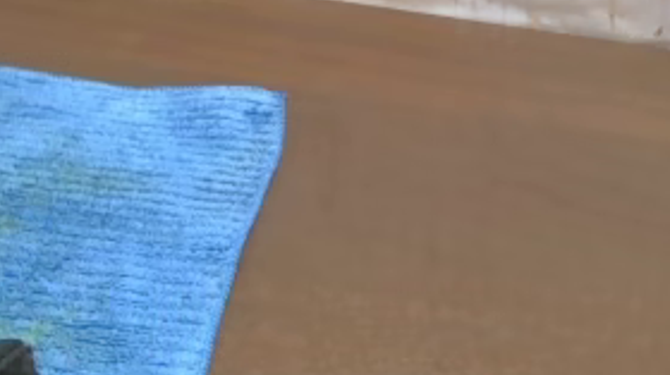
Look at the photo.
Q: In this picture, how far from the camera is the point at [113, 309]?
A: ~31.9 cm.
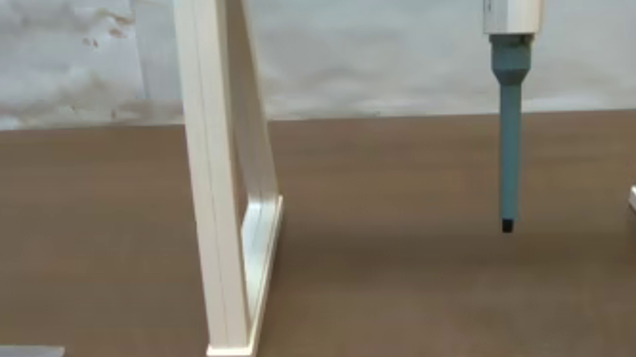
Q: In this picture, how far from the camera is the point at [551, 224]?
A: ~43.6 cm.
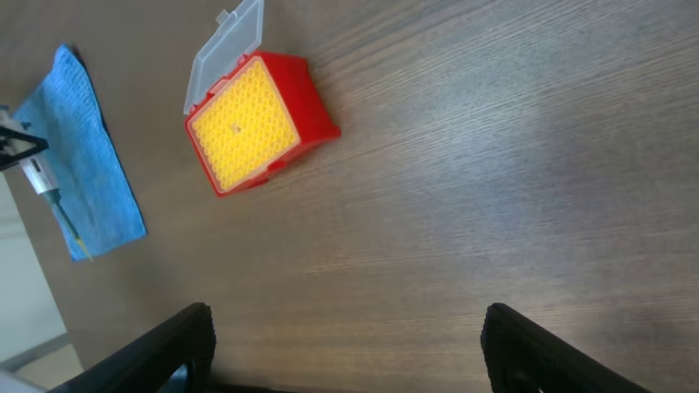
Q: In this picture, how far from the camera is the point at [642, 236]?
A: ~22.9 cm.
